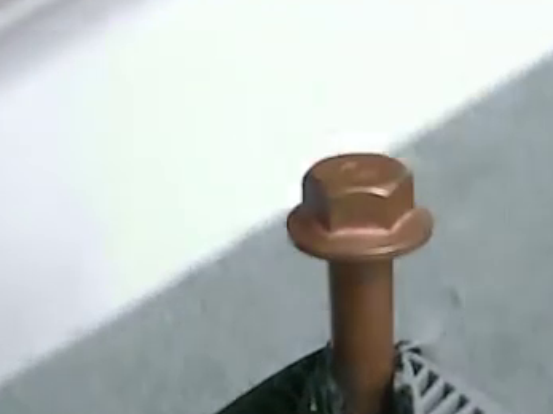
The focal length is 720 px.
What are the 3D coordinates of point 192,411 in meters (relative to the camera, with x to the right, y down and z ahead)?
(-0.058, 0.140, 0.494)

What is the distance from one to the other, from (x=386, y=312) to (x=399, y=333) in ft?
1.193

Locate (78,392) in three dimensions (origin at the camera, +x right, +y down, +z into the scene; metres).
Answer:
(-0.145, 0.138, 0.546)

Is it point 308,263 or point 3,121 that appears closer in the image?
point 3,121

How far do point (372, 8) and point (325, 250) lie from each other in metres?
0.404

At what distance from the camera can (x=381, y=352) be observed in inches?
4.70

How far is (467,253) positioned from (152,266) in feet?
0.774

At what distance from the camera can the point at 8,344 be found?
0.555m

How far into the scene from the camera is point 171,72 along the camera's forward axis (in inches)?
18.43

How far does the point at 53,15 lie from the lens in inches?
16.84

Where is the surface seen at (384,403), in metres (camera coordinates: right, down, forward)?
(0.019, 0.034, 0.122)

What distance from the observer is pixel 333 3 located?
47.5cm

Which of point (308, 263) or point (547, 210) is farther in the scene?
point (308, 263)

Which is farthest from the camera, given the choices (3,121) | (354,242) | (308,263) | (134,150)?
(308,263)

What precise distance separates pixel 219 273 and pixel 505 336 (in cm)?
23.6

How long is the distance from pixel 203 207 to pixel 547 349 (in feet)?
0.864

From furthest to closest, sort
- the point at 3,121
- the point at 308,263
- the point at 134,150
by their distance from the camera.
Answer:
the point at 308,263
the point at 134,150
the point at 3,121

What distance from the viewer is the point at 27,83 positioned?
0.445 meters

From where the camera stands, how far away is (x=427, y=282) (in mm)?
489

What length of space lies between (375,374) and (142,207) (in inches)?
16.43

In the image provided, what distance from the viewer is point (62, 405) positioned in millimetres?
544

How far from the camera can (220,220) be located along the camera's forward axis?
21.69 inches

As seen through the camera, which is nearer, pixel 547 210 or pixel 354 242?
pixel 354 242
